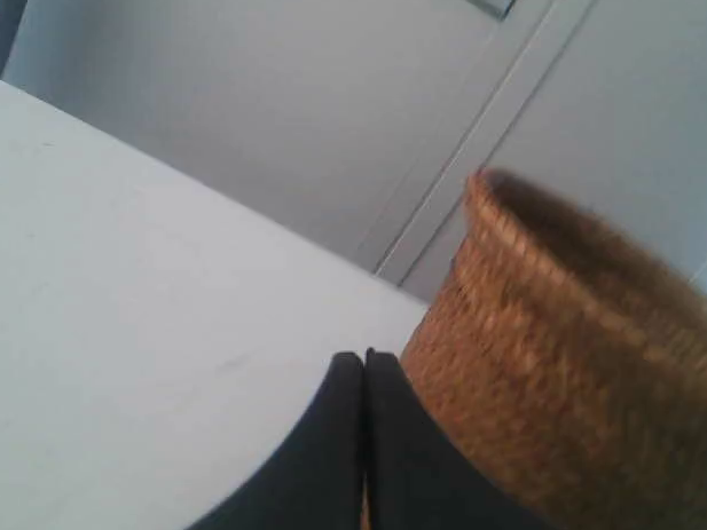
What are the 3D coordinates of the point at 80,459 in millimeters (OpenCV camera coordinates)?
(-150, 107, 319)

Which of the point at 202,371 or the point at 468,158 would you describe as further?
the point at 468,158

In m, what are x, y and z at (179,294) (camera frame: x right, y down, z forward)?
(-0.159, 0.027, 0.518)

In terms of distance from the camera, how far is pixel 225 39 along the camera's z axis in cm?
90.7

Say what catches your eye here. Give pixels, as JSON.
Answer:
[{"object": "basket", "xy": [564, 335]}]

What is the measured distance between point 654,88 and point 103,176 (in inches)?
30.06

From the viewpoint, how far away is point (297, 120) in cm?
94.0

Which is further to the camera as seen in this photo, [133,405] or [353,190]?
[353,190]

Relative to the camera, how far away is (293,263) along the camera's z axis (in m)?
0.735

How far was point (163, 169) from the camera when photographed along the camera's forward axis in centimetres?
76.3

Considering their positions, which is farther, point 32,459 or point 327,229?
point 327,229

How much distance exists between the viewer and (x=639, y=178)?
0.878 metres

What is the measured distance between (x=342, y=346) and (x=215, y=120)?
531 mm

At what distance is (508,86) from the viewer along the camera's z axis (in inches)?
33.87

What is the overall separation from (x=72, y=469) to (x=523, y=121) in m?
0.775

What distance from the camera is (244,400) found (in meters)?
0.443

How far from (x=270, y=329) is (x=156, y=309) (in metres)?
0.120

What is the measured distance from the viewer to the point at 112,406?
0.364 metres
